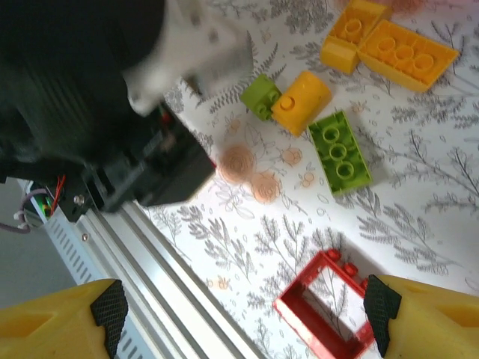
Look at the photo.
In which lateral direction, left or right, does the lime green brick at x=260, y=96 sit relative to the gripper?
right
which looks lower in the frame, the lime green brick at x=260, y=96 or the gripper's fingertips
the gripper's fingertips
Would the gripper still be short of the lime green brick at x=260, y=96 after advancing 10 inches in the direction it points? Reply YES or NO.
NO
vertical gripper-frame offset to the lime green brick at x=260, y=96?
1.1 inches up
